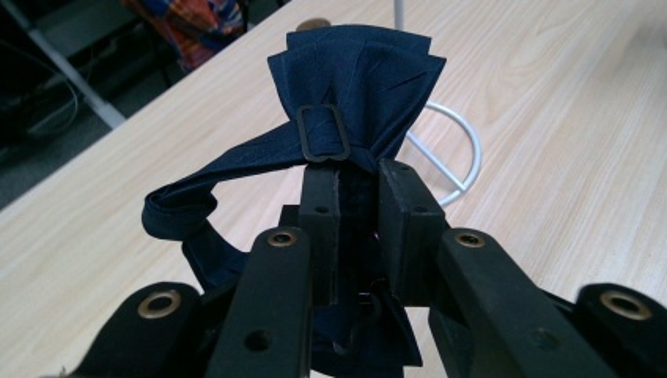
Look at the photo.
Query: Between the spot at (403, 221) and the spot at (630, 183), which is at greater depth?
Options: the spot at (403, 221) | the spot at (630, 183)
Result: the spot at (630, 183)
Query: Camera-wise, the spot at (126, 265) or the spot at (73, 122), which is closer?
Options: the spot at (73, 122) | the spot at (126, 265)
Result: the spot at (126, 265)
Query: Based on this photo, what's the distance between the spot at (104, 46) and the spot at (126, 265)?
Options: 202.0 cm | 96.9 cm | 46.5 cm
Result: 202.0 cm
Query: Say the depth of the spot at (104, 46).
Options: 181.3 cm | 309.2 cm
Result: 181.3 cm
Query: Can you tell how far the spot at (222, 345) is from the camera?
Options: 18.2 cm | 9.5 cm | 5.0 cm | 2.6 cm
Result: 5.0 cm
